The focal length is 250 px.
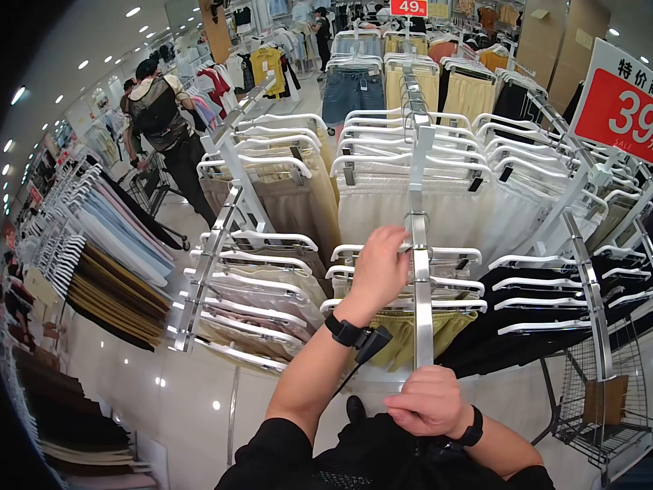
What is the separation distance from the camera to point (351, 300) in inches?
15.11

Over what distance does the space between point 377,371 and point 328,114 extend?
1743mm

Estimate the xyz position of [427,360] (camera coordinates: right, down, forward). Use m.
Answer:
(0.135, 0.160, 0.299)

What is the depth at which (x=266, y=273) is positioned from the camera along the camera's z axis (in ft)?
2.120

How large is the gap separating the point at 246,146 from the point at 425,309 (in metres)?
0.561

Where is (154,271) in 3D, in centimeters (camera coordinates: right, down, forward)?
(-132.9, 18.6, 158.2)

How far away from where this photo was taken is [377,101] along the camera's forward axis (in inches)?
58.08

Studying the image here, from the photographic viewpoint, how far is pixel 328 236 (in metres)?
0.764

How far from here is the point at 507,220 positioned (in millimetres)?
565

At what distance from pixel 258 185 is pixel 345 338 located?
0.459m

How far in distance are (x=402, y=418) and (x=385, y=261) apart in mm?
230

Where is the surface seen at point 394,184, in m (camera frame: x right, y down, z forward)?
(0.149, -0.135, 0.529)

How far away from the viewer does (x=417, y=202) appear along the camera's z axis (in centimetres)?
45.7

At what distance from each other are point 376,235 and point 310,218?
0.949 feet

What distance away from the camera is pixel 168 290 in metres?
1.678

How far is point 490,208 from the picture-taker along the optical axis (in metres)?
0.568

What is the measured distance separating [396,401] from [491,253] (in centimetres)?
65.9

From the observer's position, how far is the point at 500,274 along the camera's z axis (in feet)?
1.573
